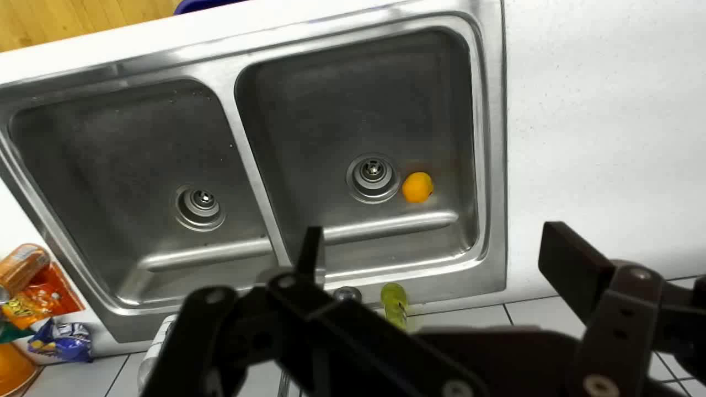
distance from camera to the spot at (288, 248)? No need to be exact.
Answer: 776mm
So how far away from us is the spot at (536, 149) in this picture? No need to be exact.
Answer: 674mm
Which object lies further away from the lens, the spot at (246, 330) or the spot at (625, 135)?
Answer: the spot at (625, 135)
